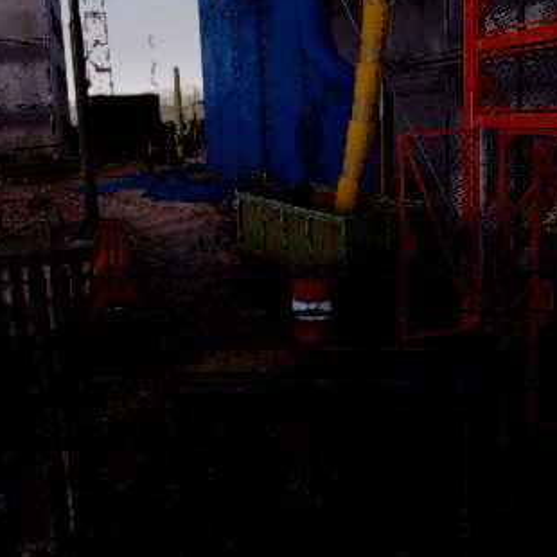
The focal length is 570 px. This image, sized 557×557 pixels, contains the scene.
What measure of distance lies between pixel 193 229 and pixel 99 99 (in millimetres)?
32325

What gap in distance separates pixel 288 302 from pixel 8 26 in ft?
105

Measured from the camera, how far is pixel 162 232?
52.6 feet

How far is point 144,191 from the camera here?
81.3 ft

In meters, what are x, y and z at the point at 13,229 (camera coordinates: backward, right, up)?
(-16.05, -7.77, 1.45)

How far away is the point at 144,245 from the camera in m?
14.6

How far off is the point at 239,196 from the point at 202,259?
97.9 inches

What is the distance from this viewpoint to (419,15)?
2003 cm

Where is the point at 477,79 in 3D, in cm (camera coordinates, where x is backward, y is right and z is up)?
(-699, 239, 244)

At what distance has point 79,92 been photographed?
14.0m

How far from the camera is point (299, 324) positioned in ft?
27.6

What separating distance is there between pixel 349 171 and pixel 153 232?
7724mm

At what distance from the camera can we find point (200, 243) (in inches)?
575

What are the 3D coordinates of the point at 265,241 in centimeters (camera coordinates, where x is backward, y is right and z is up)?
(-1065, -29, 72)

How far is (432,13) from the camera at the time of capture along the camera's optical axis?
19324mm

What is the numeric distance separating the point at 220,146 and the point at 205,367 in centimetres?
2086

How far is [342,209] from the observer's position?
33.4ft

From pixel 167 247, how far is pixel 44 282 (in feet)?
41.0
